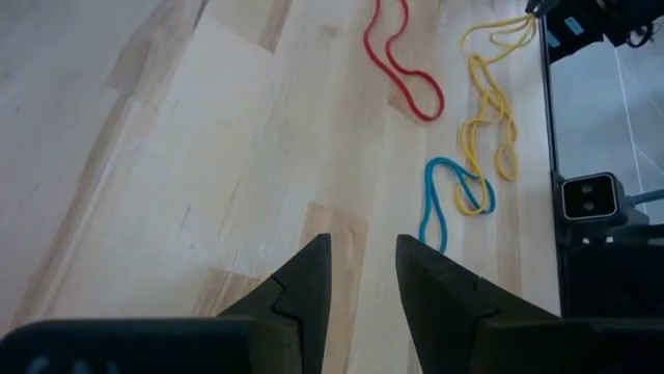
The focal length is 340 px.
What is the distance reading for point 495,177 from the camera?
302 mm

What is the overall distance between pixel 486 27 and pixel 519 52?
0.064 metres

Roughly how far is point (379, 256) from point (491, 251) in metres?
0.119

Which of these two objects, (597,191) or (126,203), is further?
(597,191)

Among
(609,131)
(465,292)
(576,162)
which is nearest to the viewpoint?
(465,292)

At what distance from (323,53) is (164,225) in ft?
0.484

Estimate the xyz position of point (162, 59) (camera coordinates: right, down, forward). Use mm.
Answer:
(-85, -64, 165)

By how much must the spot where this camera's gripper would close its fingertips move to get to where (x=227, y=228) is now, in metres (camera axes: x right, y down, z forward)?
(-0.062, -0.001, 0.054)

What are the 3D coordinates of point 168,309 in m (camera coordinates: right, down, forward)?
(-0.071, 0.050, 0.142)

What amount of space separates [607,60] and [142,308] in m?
4.508

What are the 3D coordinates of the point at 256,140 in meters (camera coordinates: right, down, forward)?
(-0.042, -0.027, 0.183)

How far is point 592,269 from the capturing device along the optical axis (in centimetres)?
32.0

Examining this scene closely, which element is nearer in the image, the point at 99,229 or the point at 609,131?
the point at 99,229

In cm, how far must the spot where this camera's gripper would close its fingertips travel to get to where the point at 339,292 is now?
8.8

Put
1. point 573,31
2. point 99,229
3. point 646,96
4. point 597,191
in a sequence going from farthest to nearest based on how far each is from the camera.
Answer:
1. point 646,96
2. point 573,31
3. point 597,191
4. point 99,229

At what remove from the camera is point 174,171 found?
15.6cm

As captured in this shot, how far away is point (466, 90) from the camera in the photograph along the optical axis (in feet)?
1.014

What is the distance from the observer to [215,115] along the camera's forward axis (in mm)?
173

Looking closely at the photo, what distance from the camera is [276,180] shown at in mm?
183

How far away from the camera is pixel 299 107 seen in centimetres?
20.3

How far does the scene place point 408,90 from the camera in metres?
0.260

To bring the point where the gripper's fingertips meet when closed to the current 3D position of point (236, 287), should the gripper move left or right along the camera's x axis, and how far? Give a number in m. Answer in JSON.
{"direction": "left", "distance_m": 0.057}

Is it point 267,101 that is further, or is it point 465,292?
point 267,101

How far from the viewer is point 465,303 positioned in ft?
0.206

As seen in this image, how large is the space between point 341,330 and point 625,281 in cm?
29.3

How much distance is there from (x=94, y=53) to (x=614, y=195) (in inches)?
15.92

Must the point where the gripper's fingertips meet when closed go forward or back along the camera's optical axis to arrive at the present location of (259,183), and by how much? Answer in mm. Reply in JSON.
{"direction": "forward", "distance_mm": 68}
